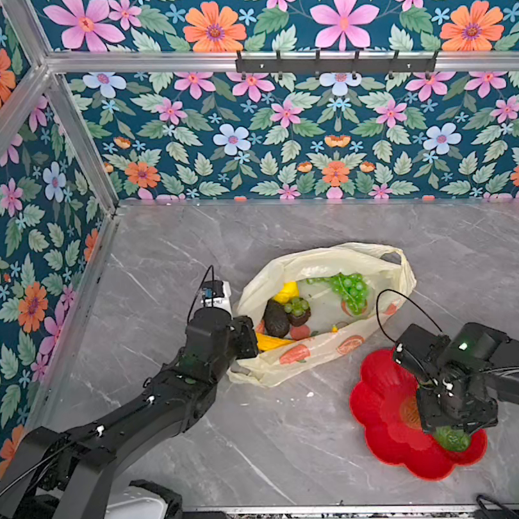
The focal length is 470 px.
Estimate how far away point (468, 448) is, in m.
0.81
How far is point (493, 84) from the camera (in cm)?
101.8
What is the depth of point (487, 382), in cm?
55.5
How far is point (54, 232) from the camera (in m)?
1.04
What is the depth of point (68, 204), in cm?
108.9
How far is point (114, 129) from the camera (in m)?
1.10
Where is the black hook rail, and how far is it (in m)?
(318, 65), 0.939 m
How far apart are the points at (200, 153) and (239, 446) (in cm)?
67.9
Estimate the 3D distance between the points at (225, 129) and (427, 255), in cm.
56.8
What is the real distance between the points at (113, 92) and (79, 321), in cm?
51.2
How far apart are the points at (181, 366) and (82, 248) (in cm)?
60.8
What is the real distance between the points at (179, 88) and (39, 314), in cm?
56.0
